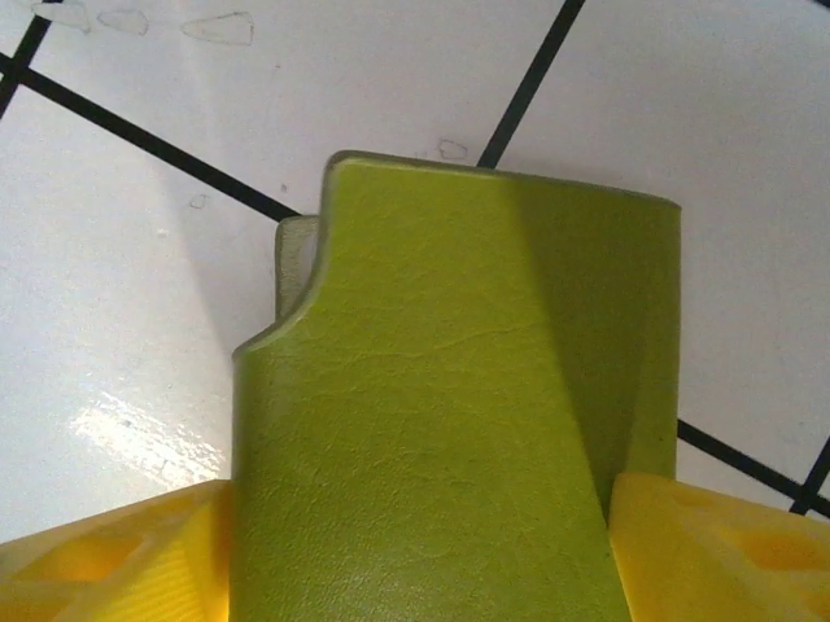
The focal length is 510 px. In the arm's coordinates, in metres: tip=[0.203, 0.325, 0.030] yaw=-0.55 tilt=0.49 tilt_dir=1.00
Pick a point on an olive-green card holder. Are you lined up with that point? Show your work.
Olive-green card holder: pixel (454, 415)
Going straight down, the gripper lands at: (426, 505)
Error right in the picture ≈ 0.005 m
Error up in the picture ≈ 0.016 m
Picture right, in the arm's axes = (cos(yaw), sin(yaw)) = (cos(-0.55), sin(-0.55)) = (0.853, -0.523)
Picture up, in the arm's axes = (-sin(yaw), cos(yaw)) = (0.523, 0.853)
Move = error right * picture right + error up * picture up = 0.005 * (0.853, -0.523) + 0.016 * (0.523, 0.853) = (0.013, 0.011) m
Goal = tip + move = (0.203, 0.325) + (0.013, 0.011) = (0.216, 0.336) m
Distance to move = sqrt(0.013^2 + 0.011^2) = 0.017 m
Lined up (within 0.02 m)? 0.017 < 0.02, so yes
